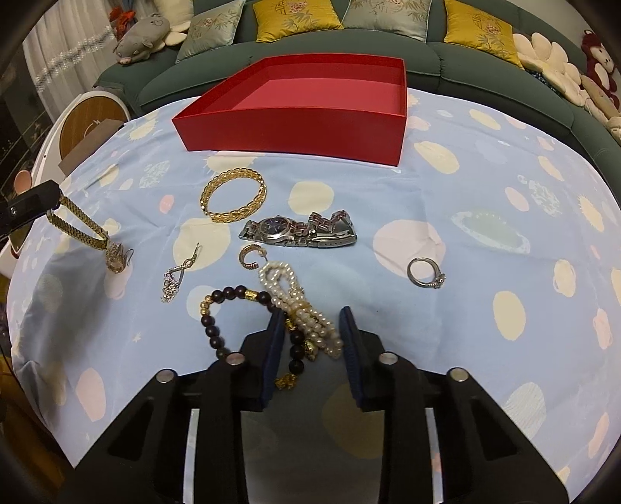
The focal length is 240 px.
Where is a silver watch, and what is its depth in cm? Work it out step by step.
Position in the image: (299, 230)
Edge pixels: (238, 237), (354, 227)
Size in pixels = √((354 − 238)² + (237 − 227)²) = 116 px
Physical size ≈ 7.9 cm
Distance = focal length × physical size / size in pixels = 240 × 7.9 / 116 = 16.3 cm
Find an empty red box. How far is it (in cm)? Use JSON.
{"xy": [295, 124], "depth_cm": 18.1}
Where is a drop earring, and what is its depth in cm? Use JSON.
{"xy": [177, 277], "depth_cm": 15.3}
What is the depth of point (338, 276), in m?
0.141
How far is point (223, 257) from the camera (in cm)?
15.8
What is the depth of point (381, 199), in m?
0.168
